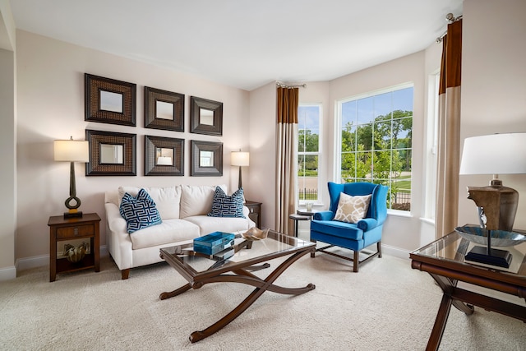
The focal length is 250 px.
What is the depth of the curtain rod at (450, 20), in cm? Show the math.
Edge pixels: (461, 14), (436, 43)
True size: about 37.4 cm
Size in the image = sqrt((461 - 436)^2 + (43 - 14)^2) = 38 px
Distance from the camera = focal length * true size / size in the image = 250 * 37.4 / 38 = 246.1 cm
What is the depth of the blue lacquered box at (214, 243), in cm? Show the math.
Edge pixels: (193, 250), (235, 236)
True size: about 36.6 cm
Size in the image = sqrt((235 - 193)^2 + (250 - 236)^2) = 44 px
Distance from the camera = focal length * true size / size in the image = 250 * 36.6 / 44 = 208.0 cm
